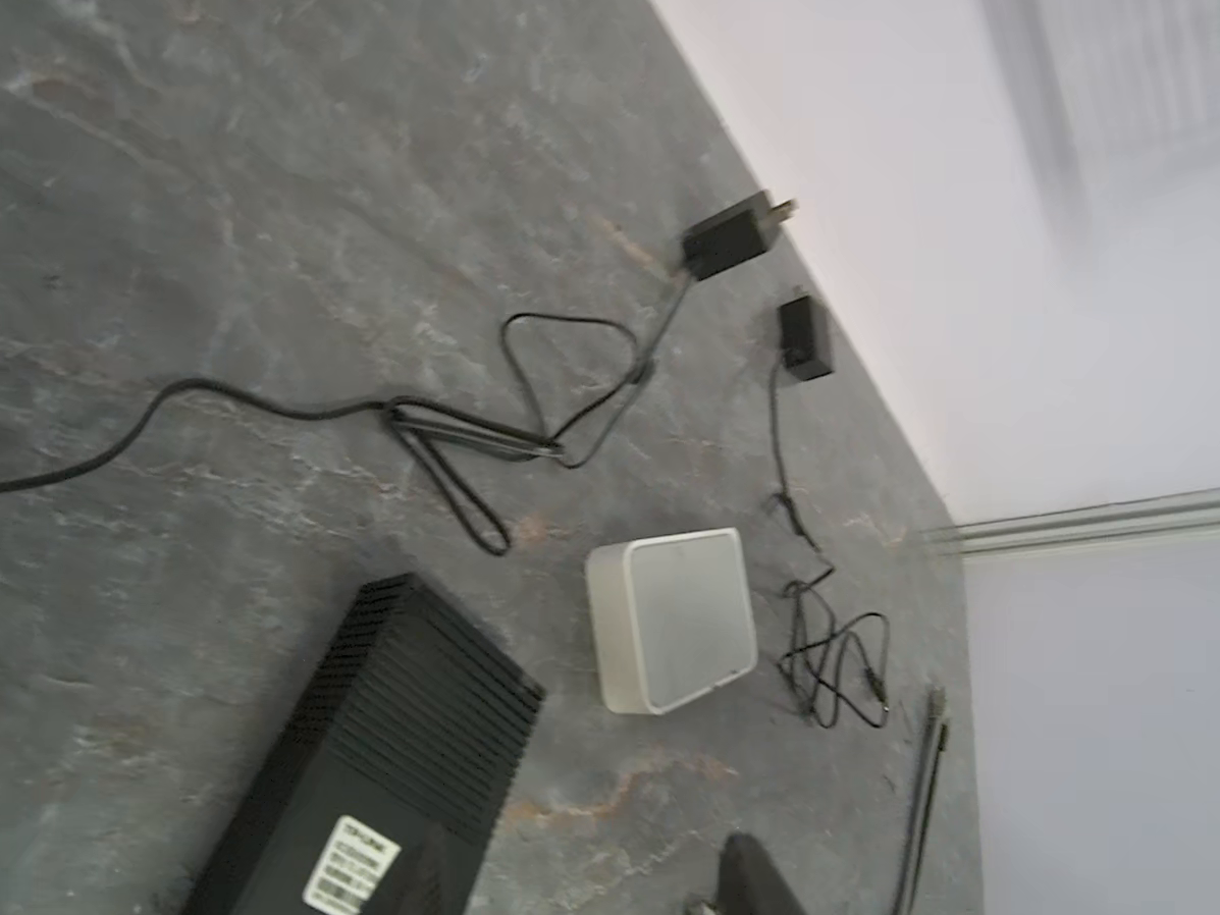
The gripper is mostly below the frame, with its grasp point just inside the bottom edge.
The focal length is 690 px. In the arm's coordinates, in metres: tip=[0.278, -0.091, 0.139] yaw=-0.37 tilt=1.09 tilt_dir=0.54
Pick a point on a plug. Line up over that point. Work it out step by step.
Plug: at (734, 235)
Spot straight below the gripper: (175, 818)
Offset right in the picture ≈ 0.244 m
Offset up in the picture ≈ 0.275 m
Picture right, in the arm's axes = (cos(yaw), sin(yaw)) = (cos(-0.37), sin(-0.37)) = (0.932, -0.362)
Picture up, in the arm's axes = (-sin(yaw), cos(yaw)) = (0.362, 0.932)
Move = offset right × picture right + offset up × picture up = 0.244 × (0.932, -0.362) + 0.275 × (0.362, 0.932) = (0.327, 0.168) m
Goal = tip + move = (0.278, -0.091) + (0.327, 0.168) = (0.605, 0.077) m
Distance to move = √(0.327² + 0.168²) = 0.368 m
Already lined up (within 0.02 m)? 0.368 ≥ 0.02, so no
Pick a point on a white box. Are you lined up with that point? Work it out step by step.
White box: at (667, 588)
Spot straight below the gripper: (175, 818)
Offset right in the picture ≈ 0.185 m
Offset up in the picture ≈ 0.075 m
Picture right, in the arm's axes = (cos(yaw), sin(yaw)) = (cos(-0.37), sin(-0.37)) = (0.932, -0.362)
Picture up, in the arm's axes = (-sin(yaw), cos(yaw)) = (0.362, 0.932)
Move = offset right × picture right + offset up × picture up = 0.185 × (0.932, -0.362) + 0.075 × (0.362, 0.932) = (0.200, 0.003) m
Goal = tip + move = (0.278, -0.091) + (0.200, 0.003) = (0.478, -0.088) m
Distance to move = √(0.200² + 0.003²) = 0.200 m
Lined up (within 0.02 m)? 0.200 ≥ 0.02, so no
